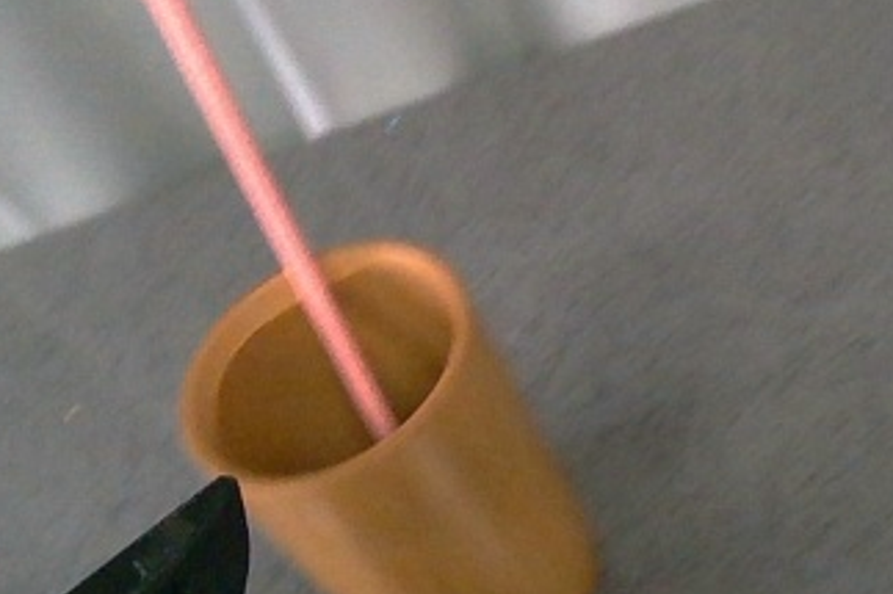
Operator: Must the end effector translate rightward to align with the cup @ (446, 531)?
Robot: no
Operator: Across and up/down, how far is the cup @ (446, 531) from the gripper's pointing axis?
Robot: left by 45 mm, then down by 139 mm
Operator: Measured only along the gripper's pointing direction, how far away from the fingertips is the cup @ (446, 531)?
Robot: approx. 142 mm
